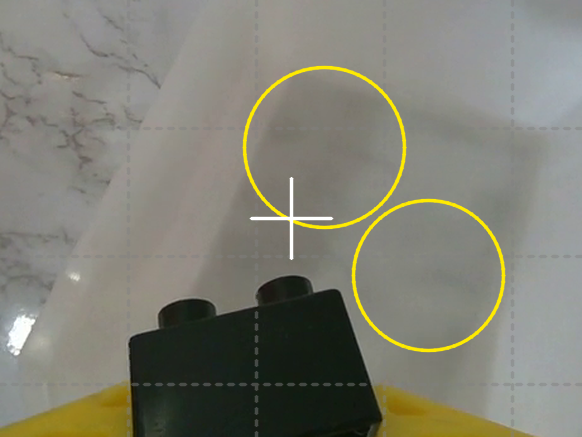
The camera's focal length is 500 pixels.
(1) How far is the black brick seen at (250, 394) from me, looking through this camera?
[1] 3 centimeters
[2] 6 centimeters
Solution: [2]
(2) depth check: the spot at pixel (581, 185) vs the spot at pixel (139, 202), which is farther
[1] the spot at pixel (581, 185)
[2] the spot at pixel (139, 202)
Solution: [2]
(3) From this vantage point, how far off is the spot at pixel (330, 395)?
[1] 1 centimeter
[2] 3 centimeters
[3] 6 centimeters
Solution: [3]
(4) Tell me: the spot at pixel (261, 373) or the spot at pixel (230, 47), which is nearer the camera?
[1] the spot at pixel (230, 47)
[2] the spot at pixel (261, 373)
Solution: [2]
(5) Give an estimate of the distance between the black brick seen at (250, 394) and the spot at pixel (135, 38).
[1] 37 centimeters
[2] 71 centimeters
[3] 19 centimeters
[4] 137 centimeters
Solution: [3]
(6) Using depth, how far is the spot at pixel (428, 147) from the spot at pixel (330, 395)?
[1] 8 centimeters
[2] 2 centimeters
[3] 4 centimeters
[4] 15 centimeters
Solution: [4]
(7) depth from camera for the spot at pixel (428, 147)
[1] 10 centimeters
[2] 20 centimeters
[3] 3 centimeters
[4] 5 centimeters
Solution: [2]
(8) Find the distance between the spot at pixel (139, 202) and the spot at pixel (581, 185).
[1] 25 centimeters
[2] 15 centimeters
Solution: [2]
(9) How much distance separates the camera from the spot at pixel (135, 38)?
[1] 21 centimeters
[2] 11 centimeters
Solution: [1]
